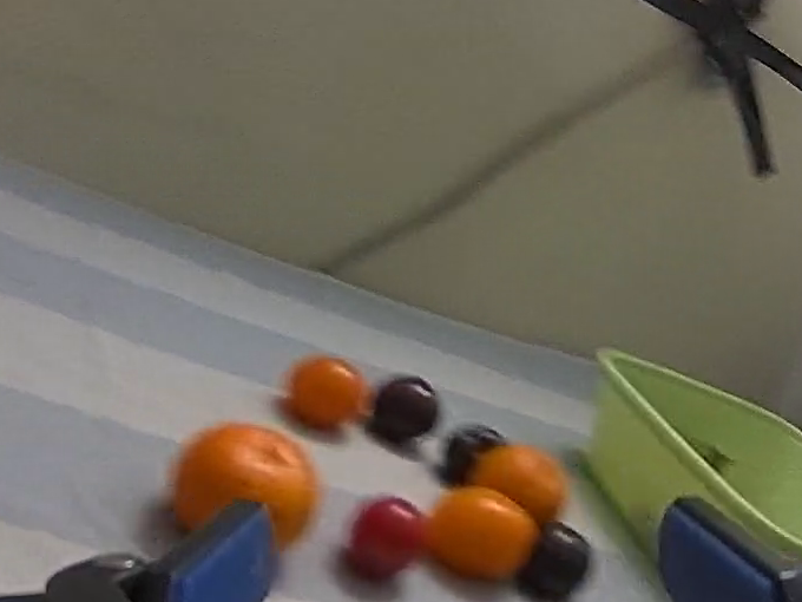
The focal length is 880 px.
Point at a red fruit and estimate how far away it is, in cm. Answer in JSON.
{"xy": [386, 537], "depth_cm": 24.6}
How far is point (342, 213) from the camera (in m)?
0.52
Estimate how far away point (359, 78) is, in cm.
48.7
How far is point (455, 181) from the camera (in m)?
0.54
